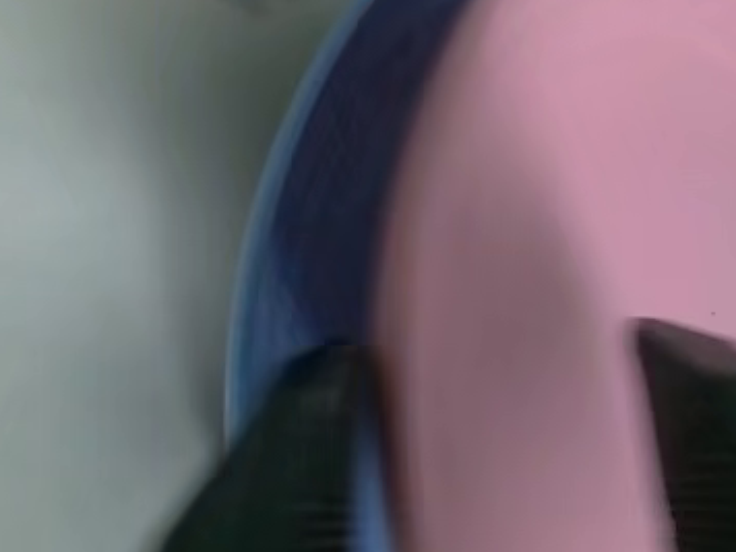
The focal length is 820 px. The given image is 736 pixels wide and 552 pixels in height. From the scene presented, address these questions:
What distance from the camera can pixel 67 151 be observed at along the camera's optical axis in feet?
0.415

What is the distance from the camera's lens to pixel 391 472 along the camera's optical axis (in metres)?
0.105

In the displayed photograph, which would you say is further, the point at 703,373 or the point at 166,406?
the point at 166,406

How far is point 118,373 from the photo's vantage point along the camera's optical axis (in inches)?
5.10

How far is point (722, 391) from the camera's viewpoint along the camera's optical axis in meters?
0.076

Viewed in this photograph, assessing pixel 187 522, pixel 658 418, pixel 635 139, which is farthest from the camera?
pixel 635 139

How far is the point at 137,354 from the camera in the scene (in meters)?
0.131

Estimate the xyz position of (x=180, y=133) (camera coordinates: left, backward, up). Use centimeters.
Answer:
(3.0, -13.5, 2.3)

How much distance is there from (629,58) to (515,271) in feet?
0.196

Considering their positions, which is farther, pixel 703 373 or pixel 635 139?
pixel 635 139

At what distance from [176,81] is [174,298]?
0.035m

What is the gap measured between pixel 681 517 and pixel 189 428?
8.1cm

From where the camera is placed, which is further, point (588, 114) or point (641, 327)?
point (588, 114)

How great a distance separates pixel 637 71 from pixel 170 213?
9.8 cm

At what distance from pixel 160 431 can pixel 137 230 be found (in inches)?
1.28

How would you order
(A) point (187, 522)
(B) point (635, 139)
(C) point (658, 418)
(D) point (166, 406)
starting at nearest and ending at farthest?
(A) point (187, 522)
(C) point (658, 418)
(D) point (166, 406)
(B) point (635, 139)

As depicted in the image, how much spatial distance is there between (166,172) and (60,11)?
0.092 ft

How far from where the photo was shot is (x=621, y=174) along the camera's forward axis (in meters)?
0.161

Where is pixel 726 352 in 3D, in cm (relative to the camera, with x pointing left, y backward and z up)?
(-4.0, -8.7, -0.8)

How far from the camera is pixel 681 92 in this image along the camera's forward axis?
0.175 meters

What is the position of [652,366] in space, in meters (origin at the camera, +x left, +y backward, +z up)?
(-0.034, -0.095, -0.011)

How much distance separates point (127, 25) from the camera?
131mm

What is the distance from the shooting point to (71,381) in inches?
4.96
